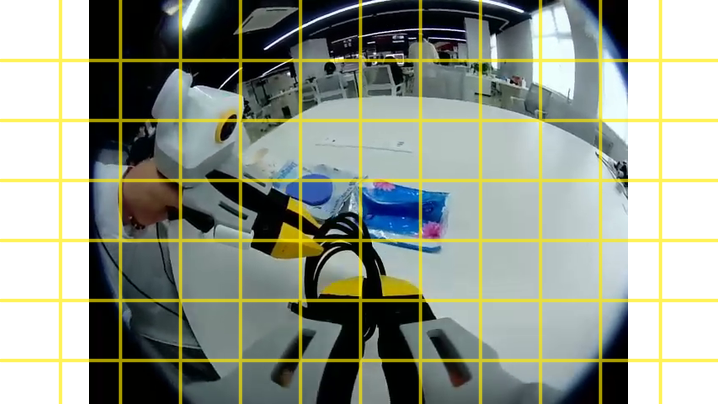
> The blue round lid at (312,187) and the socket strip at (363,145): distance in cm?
19.1 cm
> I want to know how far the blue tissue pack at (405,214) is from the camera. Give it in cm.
24.3 cm
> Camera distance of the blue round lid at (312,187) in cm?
32.6 cm
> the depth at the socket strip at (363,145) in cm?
44.8 cm
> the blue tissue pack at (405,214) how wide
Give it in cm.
13.6 cm
